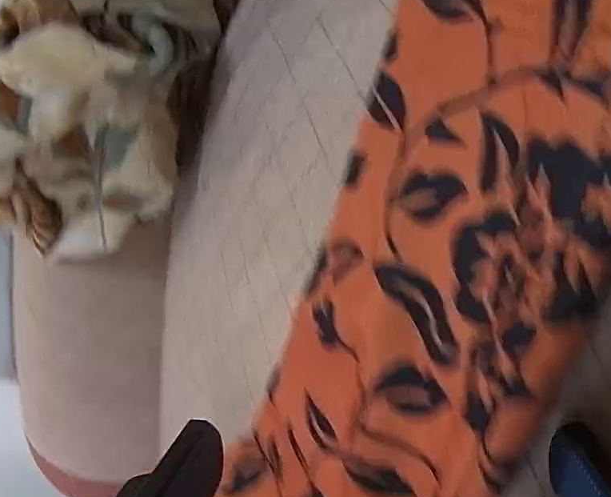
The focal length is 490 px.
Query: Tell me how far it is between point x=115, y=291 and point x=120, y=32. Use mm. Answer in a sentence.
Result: The segment joining point x=115, y=291 and point x=120, y=32 has a length of 305 mm.
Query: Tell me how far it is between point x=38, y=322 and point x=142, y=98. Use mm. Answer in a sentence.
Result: The segment joining point x=38, y=322 and point x=142, y=98 has a length of 321 mm.
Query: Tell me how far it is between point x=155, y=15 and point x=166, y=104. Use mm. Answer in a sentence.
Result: The segment joining point x=155, y=15 and point x=166, y=104 has a length of 70 mm.
